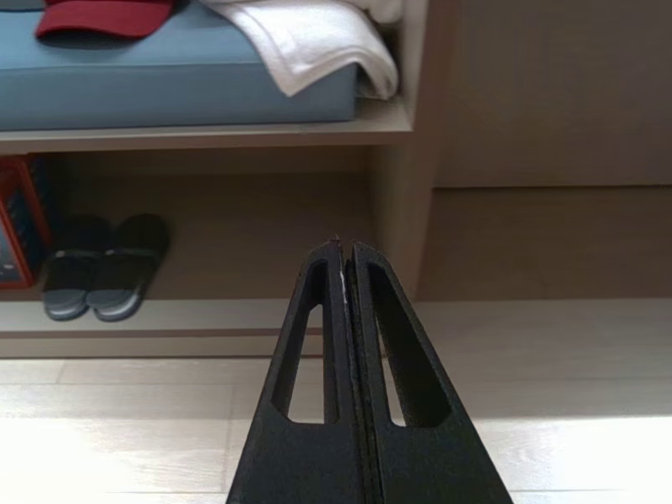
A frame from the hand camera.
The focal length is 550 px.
estimated width of the slipper at (x=131, y=261)	10.2 cm.
